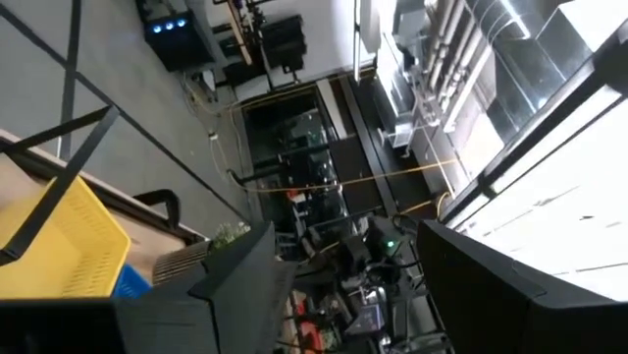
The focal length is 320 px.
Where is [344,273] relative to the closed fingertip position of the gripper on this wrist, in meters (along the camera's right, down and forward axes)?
(0.037, 0.139, 0.428)

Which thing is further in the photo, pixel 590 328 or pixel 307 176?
pixel 307 176

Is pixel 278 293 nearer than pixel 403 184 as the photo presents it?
Yes

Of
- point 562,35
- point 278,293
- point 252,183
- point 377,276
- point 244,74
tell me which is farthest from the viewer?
point 252,183

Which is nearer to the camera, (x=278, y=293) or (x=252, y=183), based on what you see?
(x=278, y=293)

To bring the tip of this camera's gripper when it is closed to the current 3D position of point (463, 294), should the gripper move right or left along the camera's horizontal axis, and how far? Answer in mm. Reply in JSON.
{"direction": "right", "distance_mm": 26}

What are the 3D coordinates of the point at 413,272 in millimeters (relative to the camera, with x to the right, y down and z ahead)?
(180, 172, 591)

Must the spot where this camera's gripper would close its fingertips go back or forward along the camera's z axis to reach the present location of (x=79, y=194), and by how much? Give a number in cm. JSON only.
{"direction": "forward", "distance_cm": 23.4}

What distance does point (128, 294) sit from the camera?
39.9 cm

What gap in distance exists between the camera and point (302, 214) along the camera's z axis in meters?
4.623

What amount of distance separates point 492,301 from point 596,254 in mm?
3335

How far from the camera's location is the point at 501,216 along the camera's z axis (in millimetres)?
3662

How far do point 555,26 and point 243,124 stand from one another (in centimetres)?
431.7

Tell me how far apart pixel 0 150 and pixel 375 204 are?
4744 mm

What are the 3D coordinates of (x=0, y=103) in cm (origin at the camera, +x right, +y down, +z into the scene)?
(-137.4, -33.1, 136.9)

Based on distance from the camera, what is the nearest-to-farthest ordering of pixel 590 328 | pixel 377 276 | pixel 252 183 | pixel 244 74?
pixel 590 328
pixel 377 276
pixel 244 74
pixel 252 183

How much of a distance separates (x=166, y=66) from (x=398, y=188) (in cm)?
358.6

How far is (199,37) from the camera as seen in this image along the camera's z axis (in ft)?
10.432

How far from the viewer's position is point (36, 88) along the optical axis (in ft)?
5.189

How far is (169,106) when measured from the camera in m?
3.142

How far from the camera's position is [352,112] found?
511.5 cm

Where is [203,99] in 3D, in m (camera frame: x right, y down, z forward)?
(-1.456, -1.029, 4.067)

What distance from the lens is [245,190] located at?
196.46 inches

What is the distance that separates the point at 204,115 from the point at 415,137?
3.205 metres

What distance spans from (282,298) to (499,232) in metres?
3.992

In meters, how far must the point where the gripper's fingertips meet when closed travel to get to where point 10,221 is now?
0.334

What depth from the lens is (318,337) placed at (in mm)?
2384
